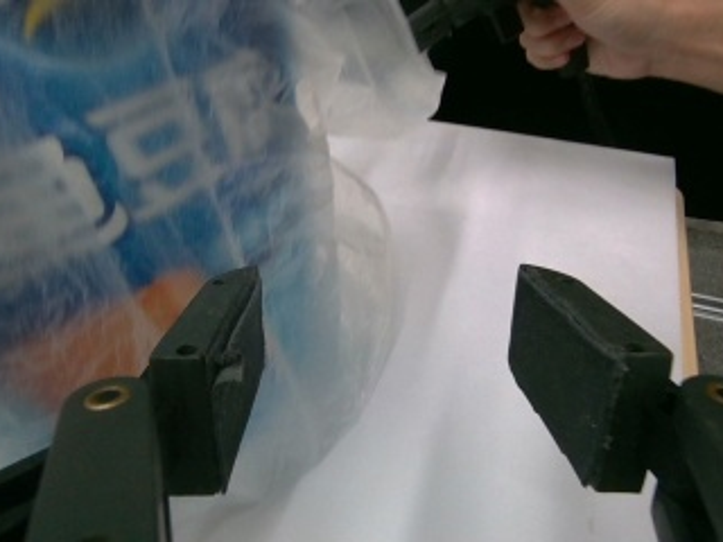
Q: I'd like the distance from the camera to pixel <450, 172>. Use centimeters. Tell me briefly.
A: In this image, the depth of pixel <450, 172> is roughly 41.0 cm.
Q: From where the camera is, is pixel <701, 355> the more distant one compared to pixel <3, 114>? (yes/no)
A: Yes
Q: Could you estimate how far pixel <53, 389> is from the camera in centimeters? Tell me briefly.
A: Pixel <53, 389> sits 15.3 cm from the camera.
Q: Which object lies further away from the lens, pixel <710, 315> or pixel <550, 405>? Tell me briefly.
A: For pixel <710, 315> versus pixel <550, 405>, the deeper object is pixel <710, 315>.
Q: the depth at pixel <486, 387> in centimeters? Tell me briefly.
A: Pixel <486, 387> lies at roughly 25.6 cm from the camera.
